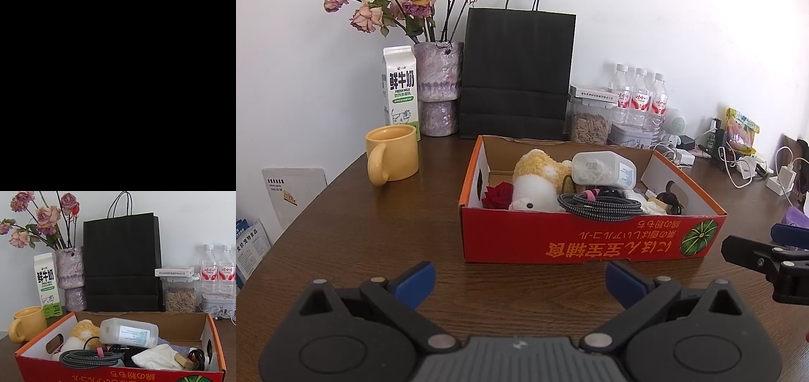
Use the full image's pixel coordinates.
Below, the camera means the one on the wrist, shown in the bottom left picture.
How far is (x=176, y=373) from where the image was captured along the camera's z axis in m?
0.223

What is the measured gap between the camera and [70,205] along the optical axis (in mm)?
613

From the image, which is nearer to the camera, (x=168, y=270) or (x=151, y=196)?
(x=168, y=270)

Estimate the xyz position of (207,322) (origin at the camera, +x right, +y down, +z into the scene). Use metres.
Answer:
(0.185, 0.071, 0.398)

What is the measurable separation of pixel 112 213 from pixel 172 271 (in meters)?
0.349

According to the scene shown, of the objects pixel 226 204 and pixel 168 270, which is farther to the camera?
pixel 226 204

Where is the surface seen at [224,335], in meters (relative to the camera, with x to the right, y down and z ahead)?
(0.265, 0.114, 0.457)

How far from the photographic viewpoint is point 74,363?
9.74 inches

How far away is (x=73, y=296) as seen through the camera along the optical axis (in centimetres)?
76.4

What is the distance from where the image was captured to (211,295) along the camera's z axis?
24.10 inches

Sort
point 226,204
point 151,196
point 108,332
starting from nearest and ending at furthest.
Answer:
point 108,332 < point 226,204 < point 151,196

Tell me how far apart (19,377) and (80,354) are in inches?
7.10

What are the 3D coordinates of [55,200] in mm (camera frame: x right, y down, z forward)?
(-276, -386, 826)

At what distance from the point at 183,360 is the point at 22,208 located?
73.2cm

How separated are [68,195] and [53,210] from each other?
69 mm

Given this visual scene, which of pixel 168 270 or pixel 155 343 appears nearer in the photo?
pixel 155 343

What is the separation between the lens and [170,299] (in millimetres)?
631

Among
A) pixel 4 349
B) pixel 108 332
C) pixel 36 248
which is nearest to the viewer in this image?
pixel 108 332

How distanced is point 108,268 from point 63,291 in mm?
233

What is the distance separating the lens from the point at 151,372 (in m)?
0.233

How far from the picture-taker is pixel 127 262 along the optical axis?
665 mm

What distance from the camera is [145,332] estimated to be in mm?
329

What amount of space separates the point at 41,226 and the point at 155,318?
0.472 metres
